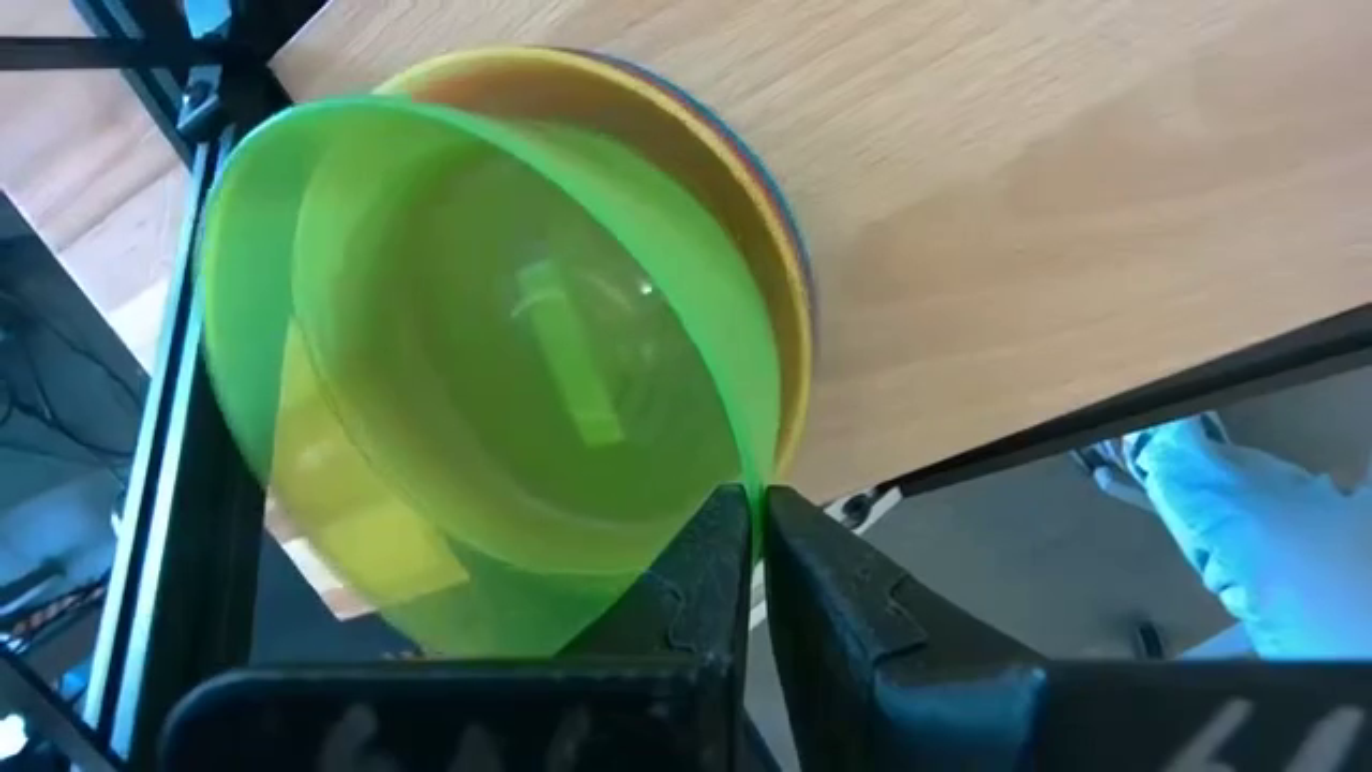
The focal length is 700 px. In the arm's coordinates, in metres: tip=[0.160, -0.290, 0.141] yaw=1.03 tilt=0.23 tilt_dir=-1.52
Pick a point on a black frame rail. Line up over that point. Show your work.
Black frame rail: pixel (183, 580)
Spot straight below the gripper: (796, 299)
Offset right in the picture: about -0.119 m
Offset up in the picture: about -0.034 m
Picture right, in the arm's axes = (cos(yaw), sin(yaw)) = (cos(1.03), sin(1.03)) = (0.515, 0.857)
Picture up, in the arm's axes = (-sin(yaw), cos(yaw)) = (-0.857, 0.515)
Move = offset right * picture right + offset up * picture up = -0.119 * (0.515, 0.857) + (-0.034) * (-0.857, 0.515) = (-0.032, -0.119) m
New position = tip + move = (0.160, -0.290) + (-0.032, -0.119) = (0.128, -0.409) m
Length of the move = sqrt((-0.032)^2 + (-0.119)^2) = 0.123 m
Lined up already (within 0.02 m)? 0.123 >= 0.02, so no
